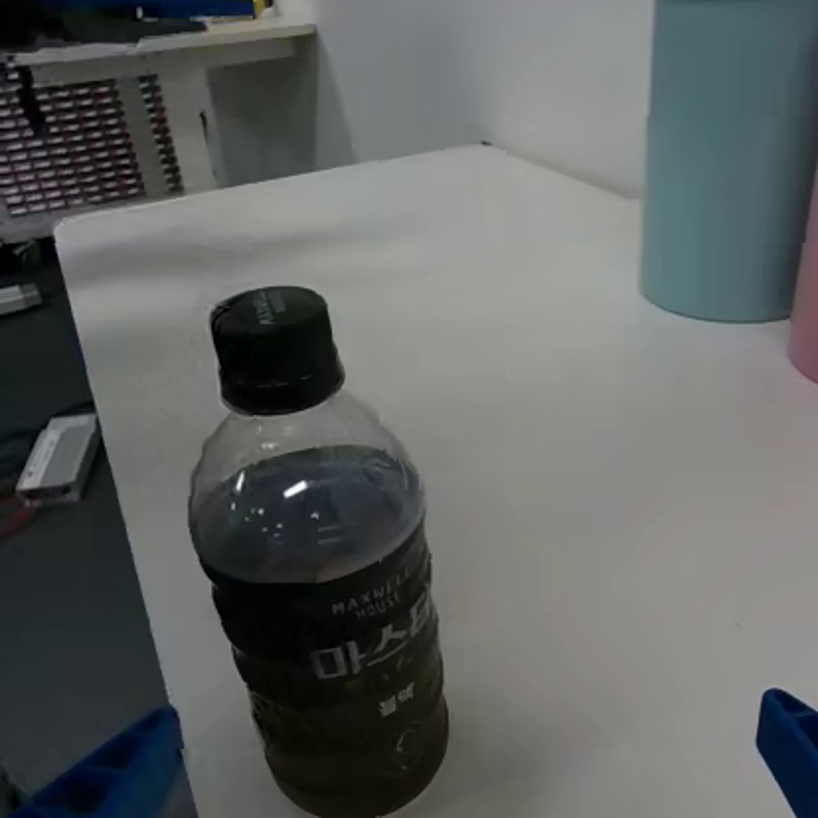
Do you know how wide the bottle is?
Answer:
My estimate is 6.4 cm.
